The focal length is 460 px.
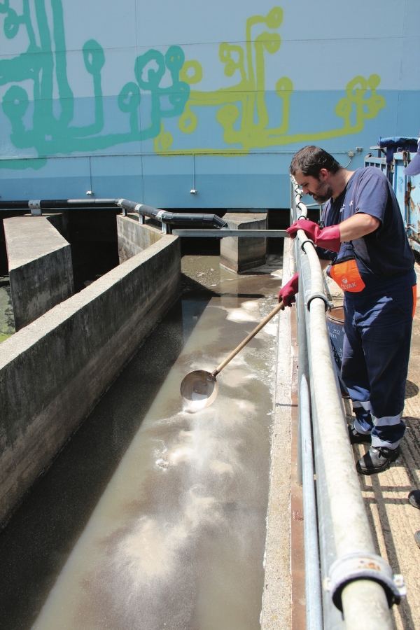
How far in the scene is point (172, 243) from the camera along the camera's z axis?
873 centimetres

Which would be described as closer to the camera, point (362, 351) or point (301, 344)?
point (301, 344)

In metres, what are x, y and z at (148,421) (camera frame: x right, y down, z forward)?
(-0.64, 1.12, 4.88)

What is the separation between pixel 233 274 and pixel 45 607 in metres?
8.16

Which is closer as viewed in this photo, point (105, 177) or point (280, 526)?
point (280, 526)

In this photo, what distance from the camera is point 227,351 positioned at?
21.0 ft

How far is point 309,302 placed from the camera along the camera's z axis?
58.9 inches

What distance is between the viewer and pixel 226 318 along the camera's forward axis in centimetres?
779

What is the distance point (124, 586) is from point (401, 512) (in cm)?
185

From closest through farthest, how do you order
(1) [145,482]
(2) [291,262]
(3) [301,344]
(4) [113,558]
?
1. (3) [301,344]
2. (4) [113,558]
3. (1) [145,482]
4. (2) [291,262]

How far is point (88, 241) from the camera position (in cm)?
1382

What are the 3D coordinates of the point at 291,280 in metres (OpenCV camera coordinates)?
(0.50, -0.21, 2.87)

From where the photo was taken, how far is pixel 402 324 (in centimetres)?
254

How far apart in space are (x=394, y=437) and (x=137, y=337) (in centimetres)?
455

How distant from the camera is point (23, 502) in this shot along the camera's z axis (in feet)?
12.4

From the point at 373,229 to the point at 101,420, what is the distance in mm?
3667

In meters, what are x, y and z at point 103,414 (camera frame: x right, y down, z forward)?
(-1.16, 1.09, 5.07)

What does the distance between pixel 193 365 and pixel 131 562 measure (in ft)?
10.0

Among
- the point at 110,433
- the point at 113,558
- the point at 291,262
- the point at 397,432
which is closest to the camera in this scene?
the point at 397,432

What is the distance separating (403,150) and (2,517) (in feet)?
24.3

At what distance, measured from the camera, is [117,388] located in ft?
18.4

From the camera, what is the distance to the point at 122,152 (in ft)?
41.2

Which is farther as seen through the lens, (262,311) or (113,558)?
(262,311)
